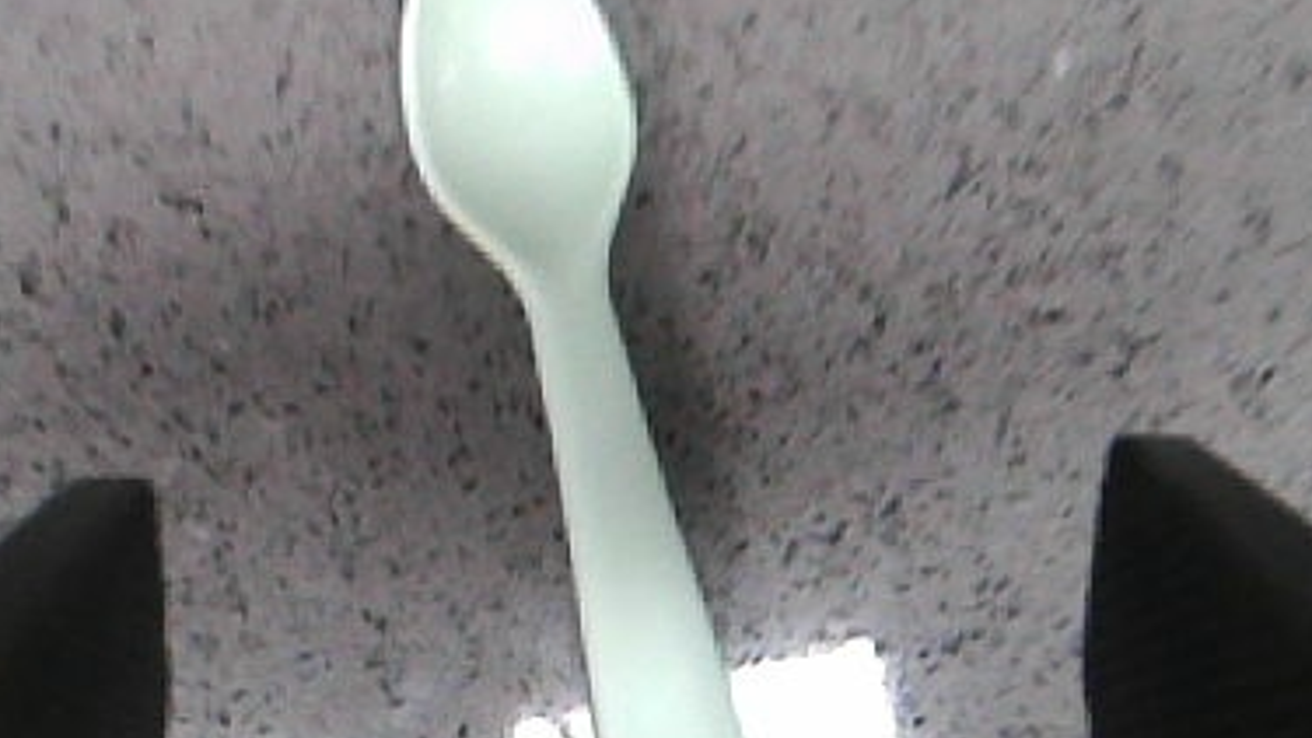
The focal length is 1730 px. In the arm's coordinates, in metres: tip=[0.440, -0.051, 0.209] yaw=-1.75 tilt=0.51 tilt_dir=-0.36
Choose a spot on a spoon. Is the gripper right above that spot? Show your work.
Spoon: at (512, 78)
Spot straight below the gripper: (505, 453)
Offset right in the image ~ -0.001 m
Offset up in the image ~ 0.056 m
Image right, in the arm's axes = (cos(yaw), sin(yaw)) = (cos(-1.75), sin(-1.75)) = (-0.178, -0.984)
Image up, in the arm's axes = (-sin(yaw), cos(yaw)) = (0.984, -0.178)
Move = offset right * image right + offset up * image up = -0.001 * (-0.178, -0.984) + 0.056 * (0.984, -0.178) = (0.055, -0.009) m
Goal = tip + move = (0.440, -0.051) + (0.055, -0.009) = (0.495, -0.060) m
Distance to move = sqrt(0.055**2 + (-0.009)**2) = 0.056 m
Lined up (within 0.02 m)? 0.056 >= 0.02, so no
